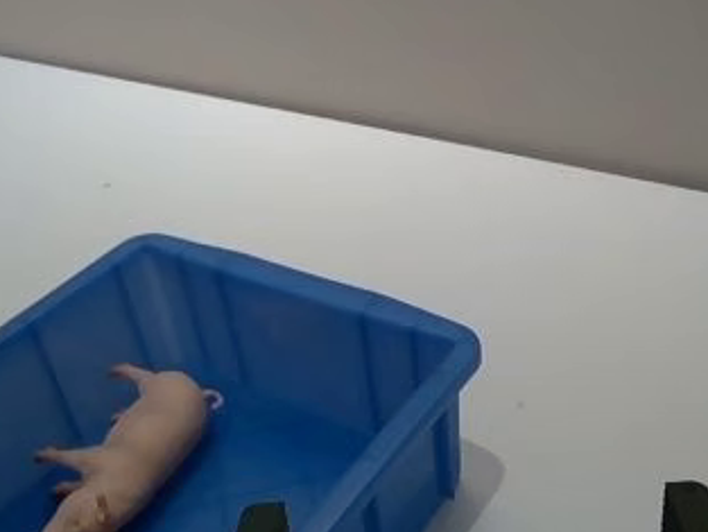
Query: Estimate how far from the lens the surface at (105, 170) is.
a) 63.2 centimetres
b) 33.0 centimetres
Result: a
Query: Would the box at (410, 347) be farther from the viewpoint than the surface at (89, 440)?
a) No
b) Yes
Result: a
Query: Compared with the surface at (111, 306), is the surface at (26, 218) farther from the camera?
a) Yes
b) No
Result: a
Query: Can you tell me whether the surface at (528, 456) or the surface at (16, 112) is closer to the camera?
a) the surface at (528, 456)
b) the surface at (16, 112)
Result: a
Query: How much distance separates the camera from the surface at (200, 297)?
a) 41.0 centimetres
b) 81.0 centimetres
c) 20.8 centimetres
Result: a
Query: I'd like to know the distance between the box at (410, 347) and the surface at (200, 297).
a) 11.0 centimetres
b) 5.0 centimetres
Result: a
